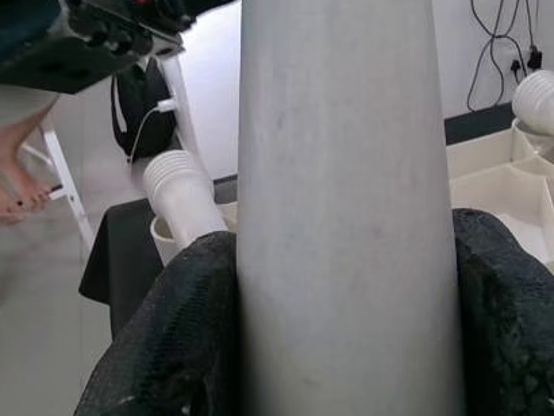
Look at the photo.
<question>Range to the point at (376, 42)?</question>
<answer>7.7 cm</answer>
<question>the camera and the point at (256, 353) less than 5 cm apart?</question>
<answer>no</answer>
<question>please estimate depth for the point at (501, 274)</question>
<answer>7.1 cm</answer>
